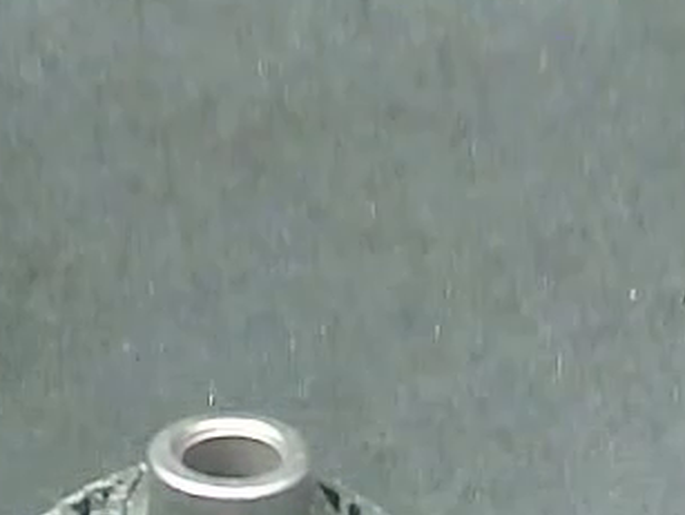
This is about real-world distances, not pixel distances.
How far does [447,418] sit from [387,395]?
0.014 m

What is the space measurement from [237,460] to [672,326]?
5.25 inches

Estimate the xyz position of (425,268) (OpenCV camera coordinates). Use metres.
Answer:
(0.019, 0.003, 0.233)

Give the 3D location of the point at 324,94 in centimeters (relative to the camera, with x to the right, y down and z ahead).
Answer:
(-0.4, -3.7, 23.6)

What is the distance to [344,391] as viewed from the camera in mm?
232

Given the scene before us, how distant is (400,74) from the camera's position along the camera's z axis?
0.236 m

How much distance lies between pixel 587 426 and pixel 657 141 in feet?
0.211

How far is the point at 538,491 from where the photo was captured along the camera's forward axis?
229 millimetres

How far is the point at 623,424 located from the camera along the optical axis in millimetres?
230

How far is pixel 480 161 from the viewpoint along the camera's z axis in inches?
9.21

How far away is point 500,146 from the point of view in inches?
9.22

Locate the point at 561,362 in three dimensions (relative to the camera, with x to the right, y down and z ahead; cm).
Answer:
(4.9, 2.4, 23.1)

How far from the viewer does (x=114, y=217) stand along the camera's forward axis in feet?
0.774

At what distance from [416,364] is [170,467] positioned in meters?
0.120

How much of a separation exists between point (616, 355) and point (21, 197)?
5.57 inches

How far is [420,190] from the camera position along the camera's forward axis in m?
0.234

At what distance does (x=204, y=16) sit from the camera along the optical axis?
9.36 inches
